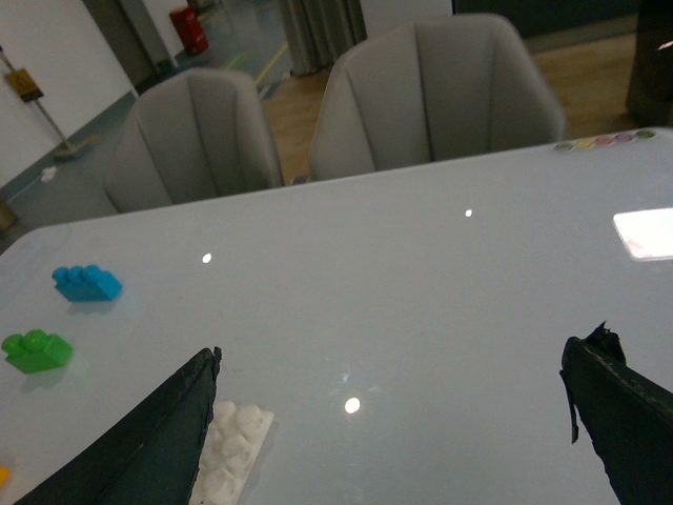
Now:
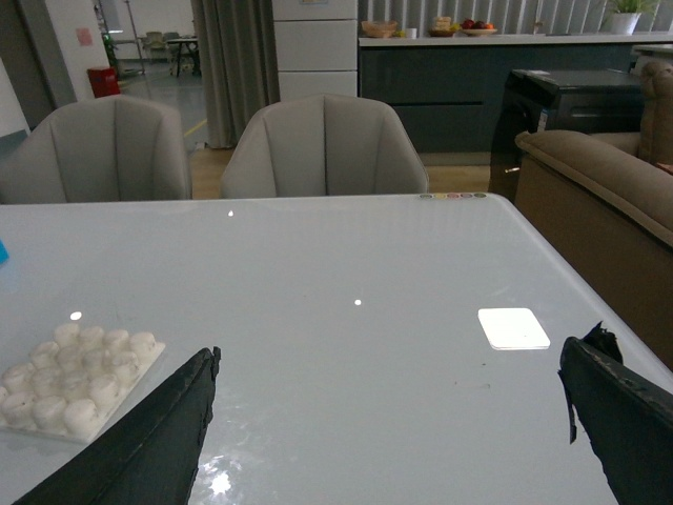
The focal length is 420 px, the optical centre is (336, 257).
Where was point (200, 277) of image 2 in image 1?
[300, 303]
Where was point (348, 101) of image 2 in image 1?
[447, 23]
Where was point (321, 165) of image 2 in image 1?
[420, 113]
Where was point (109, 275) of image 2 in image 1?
[211, 303]
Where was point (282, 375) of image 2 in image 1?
[405, 459]
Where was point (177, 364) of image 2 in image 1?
[288, 439]
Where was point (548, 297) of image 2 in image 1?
out of view
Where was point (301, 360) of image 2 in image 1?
[425, 436]
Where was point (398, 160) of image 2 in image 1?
[520, 93]
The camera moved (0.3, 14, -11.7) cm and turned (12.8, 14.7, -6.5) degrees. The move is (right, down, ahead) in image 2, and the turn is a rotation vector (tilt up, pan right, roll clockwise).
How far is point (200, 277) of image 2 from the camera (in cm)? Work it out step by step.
Same point in image 1: (300, 303)
Lens distortion: small
With the camera's turn undone = (300, 303) rotated by (-12.8, -14.7, 6.5) degrees = (170, 397)
Shift in y = 397 − 277 = 120 px
Pixels from centre = 397 − 257 = 140 px
Depth = (focal length × move down − pixels from centre × move ahead) / shift = (420 × 14 − 140 × (-11.7)) / 120 = (5880 − (-1638)) / 120 = 7518 / 120 = 62.6 cm
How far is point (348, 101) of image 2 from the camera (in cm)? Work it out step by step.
Same point in image 1: (447, 23)
Lens distortion: small
With the camera's turn undone = (447, 23) rotated by (-12.8, -14.7, 6.5) degrees = (349, 147)
Shift in y = 147 − 101 = 46 px
Pixels from centre = 147 − 257 = -110 px
Depth = (focal length × move down − pixels from centre × move ahead) / shift = (420 × 14 − (-110) × (-11.7)) / 46 = (5880 − 1287) / 46 = 4593 / 46 = 99.8 cm
